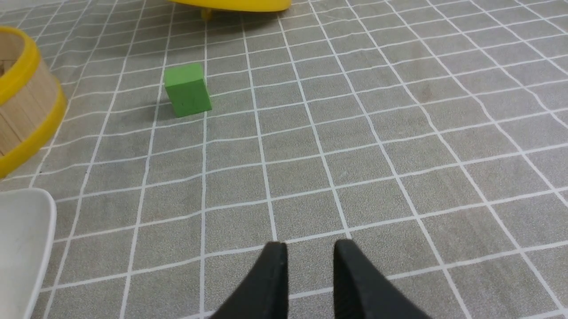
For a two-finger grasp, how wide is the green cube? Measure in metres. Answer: about 0.036 meters
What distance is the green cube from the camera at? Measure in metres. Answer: about 0.380 meters
